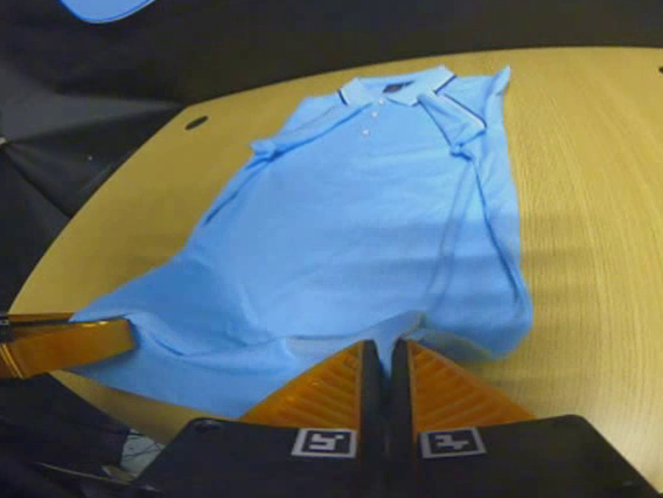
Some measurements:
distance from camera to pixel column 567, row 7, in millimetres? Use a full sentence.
Relative to the camera, pixel column 567, row 7 sits at a depth of 342 mm.
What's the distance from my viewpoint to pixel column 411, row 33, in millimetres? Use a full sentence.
Pixel column 411, row 33 sits 511 mm from the camera.
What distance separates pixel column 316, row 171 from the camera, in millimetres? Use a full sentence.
From the lens, pixel column 316, row 171 is about 394 mm away.
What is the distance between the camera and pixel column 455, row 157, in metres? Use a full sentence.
The camera sees pixel column 455, row 157 at a depth of 0.331 m.
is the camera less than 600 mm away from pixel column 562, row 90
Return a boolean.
true
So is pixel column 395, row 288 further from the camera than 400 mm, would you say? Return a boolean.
false
